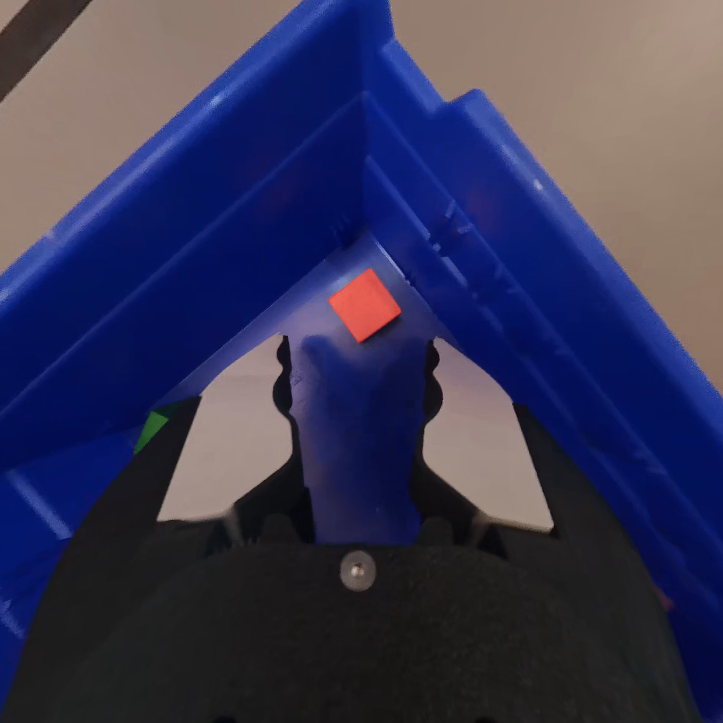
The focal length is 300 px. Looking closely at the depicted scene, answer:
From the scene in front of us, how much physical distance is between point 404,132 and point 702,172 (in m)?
0.182

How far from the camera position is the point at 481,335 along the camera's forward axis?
0.134 m

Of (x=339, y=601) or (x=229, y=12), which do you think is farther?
(x=229, y=12)

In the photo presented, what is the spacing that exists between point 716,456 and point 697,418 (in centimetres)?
1.2

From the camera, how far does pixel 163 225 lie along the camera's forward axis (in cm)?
8.1

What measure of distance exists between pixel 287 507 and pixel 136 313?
82mm

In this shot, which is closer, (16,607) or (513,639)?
(513,639)

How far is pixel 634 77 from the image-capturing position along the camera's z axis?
0.153 meters

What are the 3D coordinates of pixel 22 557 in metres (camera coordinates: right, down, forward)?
(-0.128, 0.074, 0.115)

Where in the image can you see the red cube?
[364, 305]

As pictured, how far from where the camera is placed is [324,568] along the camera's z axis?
1.95 inches

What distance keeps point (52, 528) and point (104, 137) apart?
0.646 feet

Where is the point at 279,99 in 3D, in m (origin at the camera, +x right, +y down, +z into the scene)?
(-0.019, -0.062, 0.072)

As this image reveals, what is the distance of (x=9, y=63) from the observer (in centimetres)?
16.4

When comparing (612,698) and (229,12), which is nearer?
(612,698)

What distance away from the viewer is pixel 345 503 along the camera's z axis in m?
0.175

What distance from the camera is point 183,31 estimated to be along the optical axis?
160 millimetres

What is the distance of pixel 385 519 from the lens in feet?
0.573
